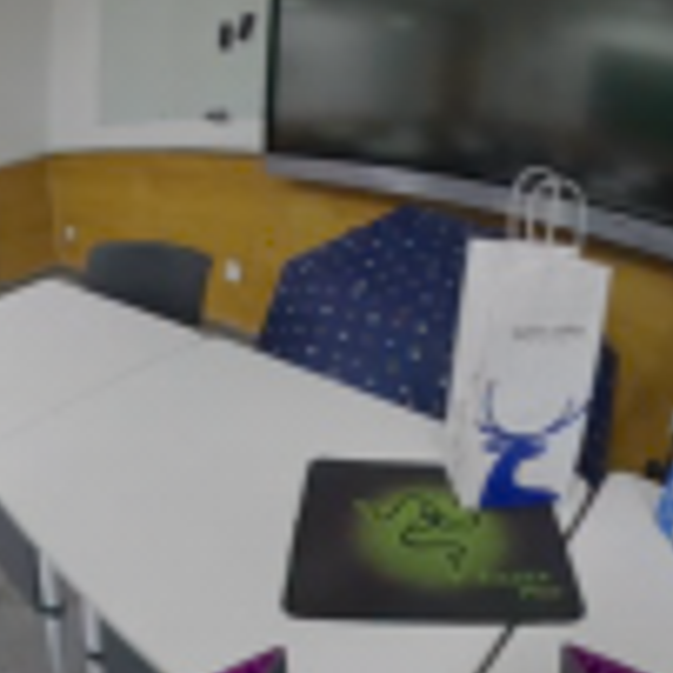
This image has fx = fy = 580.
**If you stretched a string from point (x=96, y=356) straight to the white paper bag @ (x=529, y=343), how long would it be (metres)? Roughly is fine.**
approx 0.8 m

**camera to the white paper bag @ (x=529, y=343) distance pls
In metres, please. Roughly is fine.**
It's about 0.6 m away.

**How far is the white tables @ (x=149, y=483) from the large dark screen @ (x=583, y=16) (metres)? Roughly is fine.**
Just about 1.4 m.

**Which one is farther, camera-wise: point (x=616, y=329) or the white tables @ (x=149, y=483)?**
Point (x=616, y=329) is farther.

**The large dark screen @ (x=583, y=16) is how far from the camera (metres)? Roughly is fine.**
About 1.3 m from the camera.

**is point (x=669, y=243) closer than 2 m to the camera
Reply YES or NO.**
YES

